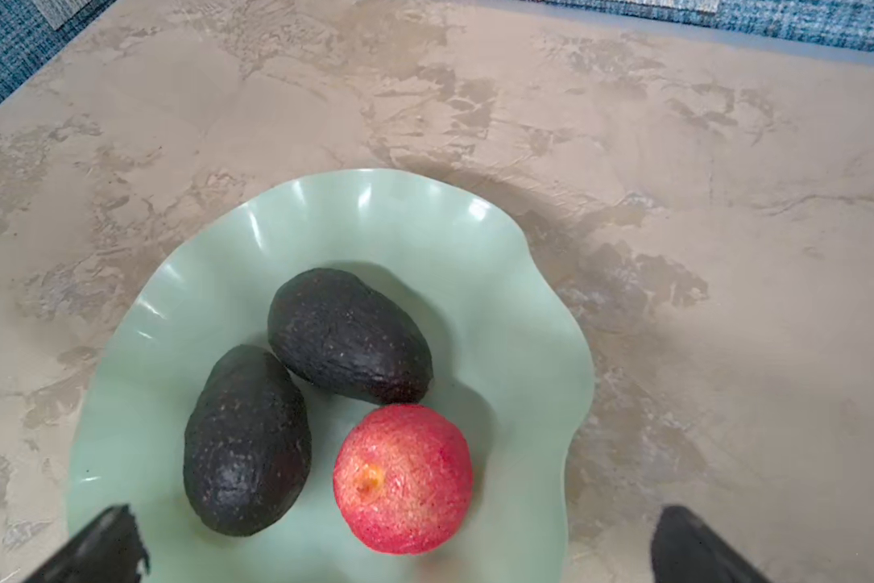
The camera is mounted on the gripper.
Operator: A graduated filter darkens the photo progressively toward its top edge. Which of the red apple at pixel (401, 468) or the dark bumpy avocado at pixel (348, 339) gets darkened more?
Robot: The dark bumpy avocado.
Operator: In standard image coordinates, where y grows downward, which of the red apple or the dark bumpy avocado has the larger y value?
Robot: The red apple.
